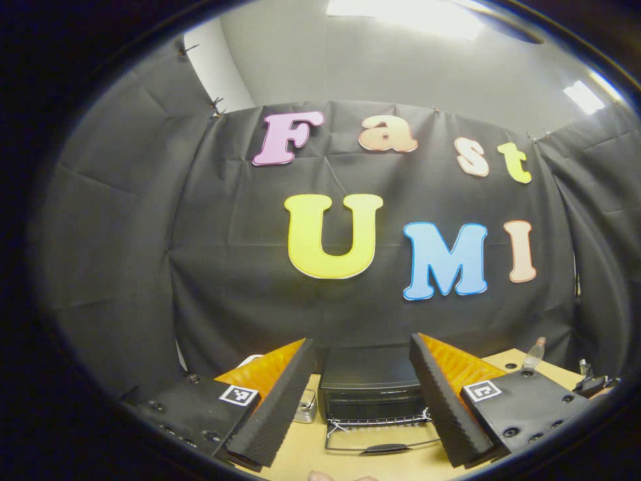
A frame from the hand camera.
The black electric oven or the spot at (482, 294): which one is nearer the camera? The black electric oven is nearer the lens.
